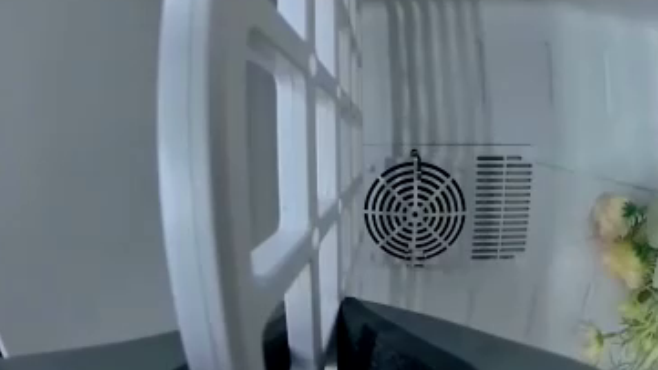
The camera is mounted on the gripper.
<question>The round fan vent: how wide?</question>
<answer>7.8 cm</answer>
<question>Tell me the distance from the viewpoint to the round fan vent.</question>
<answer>20.1 cm</answer>
